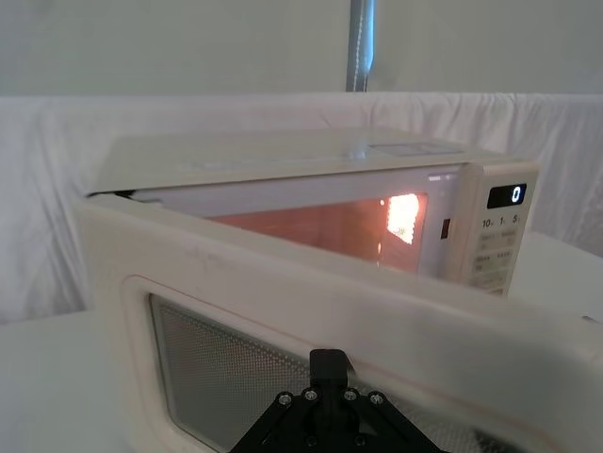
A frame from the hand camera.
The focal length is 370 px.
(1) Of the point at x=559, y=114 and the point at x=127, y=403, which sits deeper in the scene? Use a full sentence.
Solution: Between the point at x=559, y=114 and the point at x=127, y=403, the greater distance from the camera belongs to the point at x=559, y=114.
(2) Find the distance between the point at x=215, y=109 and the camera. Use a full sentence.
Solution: Measured from the camera, the point at x=215, y=109 is 59.4 centimetres away.
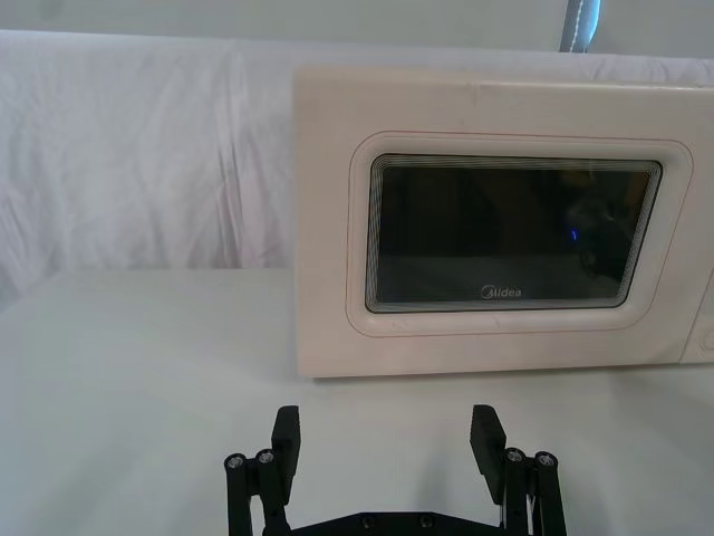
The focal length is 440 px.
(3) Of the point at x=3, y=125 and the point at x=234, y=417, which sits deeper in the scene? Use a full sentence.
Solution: Between the point at x=3, y=125 and the point at x=234, y=417, the greater distance from the camera belongs to the point at x=3, y=125.
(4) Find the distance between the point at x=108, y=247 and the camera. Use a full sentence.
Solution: Measured from the camera, the point at x=108, y=247 is 67.1 centimetres away.
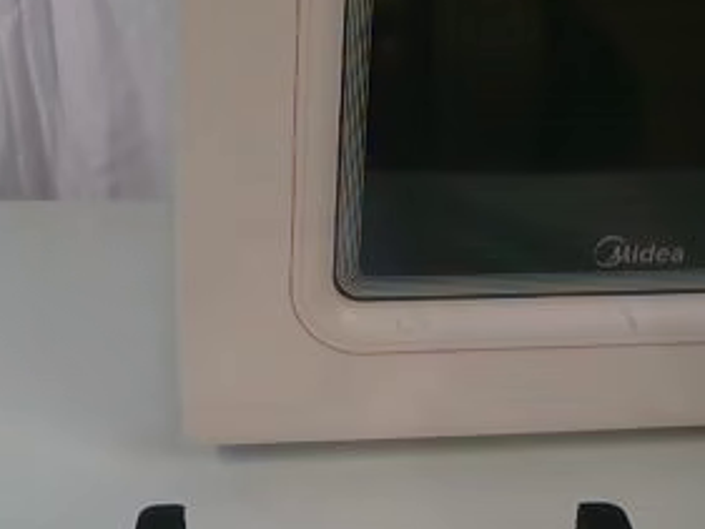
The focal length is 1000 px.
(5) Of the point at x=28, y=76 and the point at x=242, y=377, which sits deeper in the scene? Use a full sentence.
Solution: Between the point at x=28, y=76 and the point at x=242, y=377, the greater distance from the camera belongs to the point at x=28, y=76.
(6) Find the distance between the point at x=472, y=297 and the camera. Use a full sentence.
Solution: Measured from the camera, the point at x=472, y=297 is 36.7 centimetres away.
